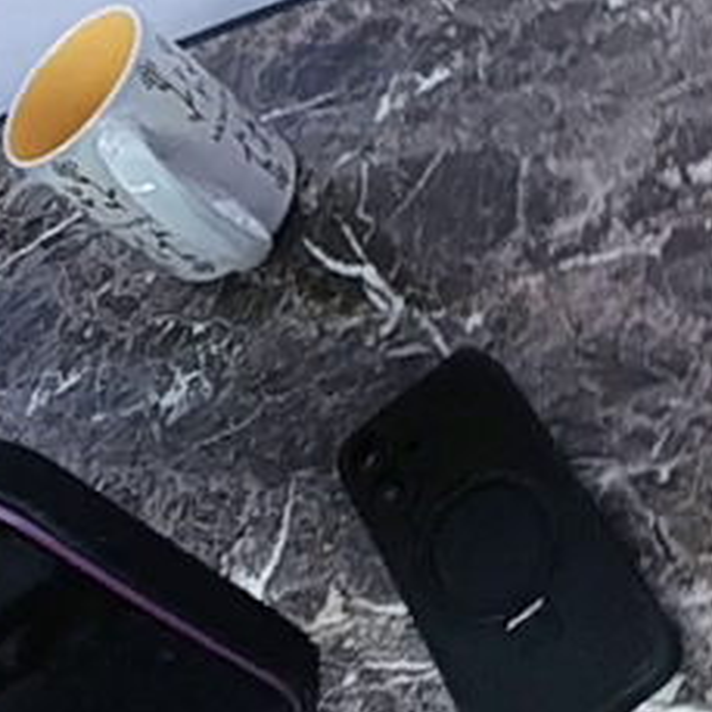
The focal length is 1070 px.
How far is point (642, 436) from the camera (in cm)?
35.9
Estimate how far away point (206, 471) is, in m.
0.47
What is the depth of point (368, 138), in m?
0.50
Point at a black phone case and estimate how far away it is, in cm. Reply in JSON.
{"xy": [539, 617], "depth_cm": 33.9}
